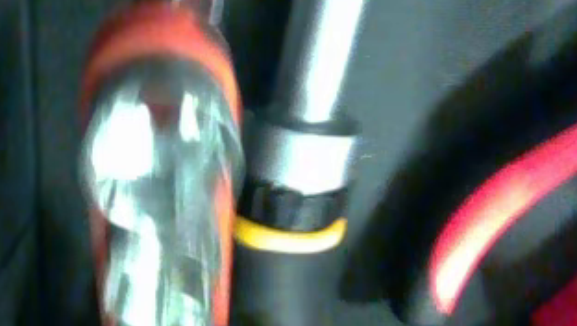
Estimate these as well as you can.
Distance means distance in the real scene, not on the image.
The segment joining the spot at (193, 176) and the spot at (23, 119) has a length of 7 cm.
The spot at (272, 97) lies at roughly 11 cm from the camera.
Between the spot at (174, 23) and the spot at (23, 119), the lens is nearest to the spot at (174, 23).
